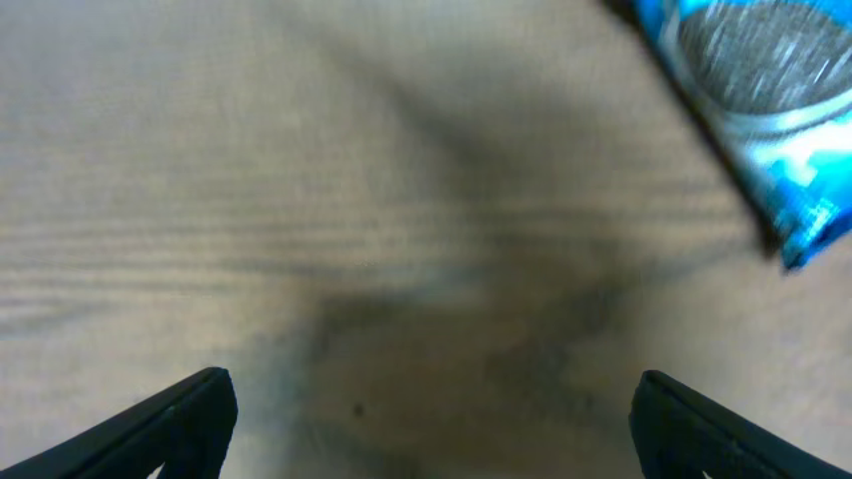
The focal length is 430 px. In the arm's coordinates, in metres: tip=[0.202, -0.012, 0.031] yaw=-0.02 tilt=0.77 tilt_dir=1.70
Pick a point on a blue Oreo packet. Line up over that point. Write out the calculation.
Blue Oreo packet: pixel (788, 145)
Going straight down, the gripper lands at: (446, 388)
Error right in the picture: about 0.092 m
Error up in the picture: about 0.061 m
Picture right, in the arm's axes = (cos(yaw), sin(yaw)) = (cos(-0.02), sin(-0.02)) = (1.000, -0.020)
Picture up, in the arm's axes = (-sin(yaw), cos(yaw)) = (0.020, 1.000)
Move = error right * picture right + error up * picture up = 0.092 * (1.000, -0.020) + 0.061 * (0.020, 1.000) = (0.093, 0.059) m
Target = tip + move = (0.202, -0.012) + (0.093, 0.059) = (0.295, 0.047) m
Length of the move = sqrt(0.093^2 + 0.059^2) = 0.110 m
Lined up before the move (within 0.02 m)? 0.110 >= 0.02, so no
